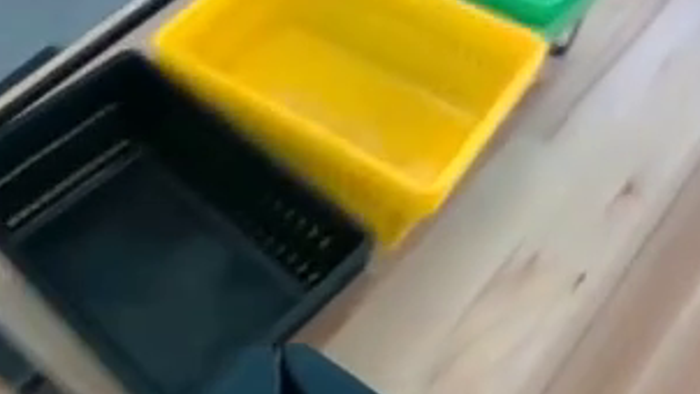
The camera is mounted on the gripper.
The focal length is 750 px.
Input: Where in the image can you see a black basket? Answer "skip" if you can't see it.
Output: (149,253)
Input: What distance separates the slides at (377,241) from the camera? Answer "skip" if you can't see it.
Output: skip
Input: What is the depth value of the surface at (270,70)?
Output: It's about 0.427 metres away.
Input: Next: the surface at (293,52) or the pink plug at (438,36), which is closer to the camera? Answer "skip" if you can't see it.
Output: skip
